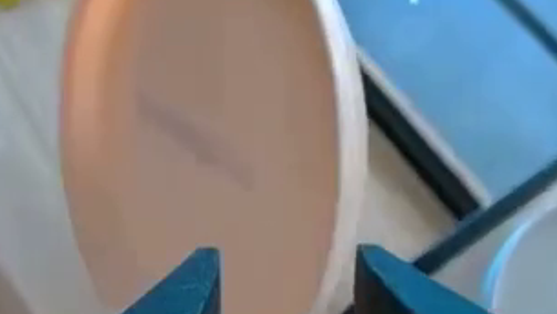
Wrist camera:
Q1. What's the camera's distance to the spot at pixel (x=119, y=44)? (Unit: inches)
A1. ~10.4in

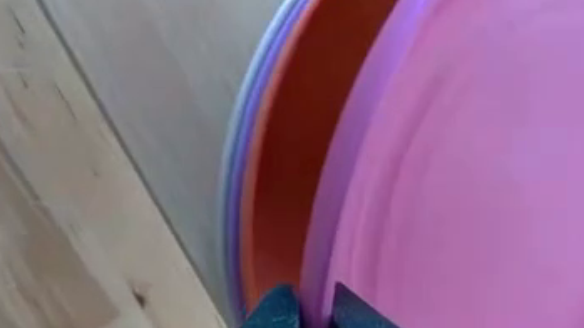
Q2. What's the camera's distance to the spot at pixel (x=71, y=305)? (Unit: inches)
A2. ~11.8in

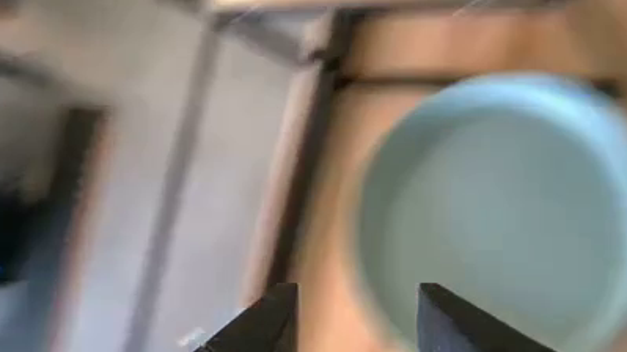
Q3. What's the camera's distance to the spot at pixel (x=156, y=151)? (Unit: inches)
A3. ~80.4in

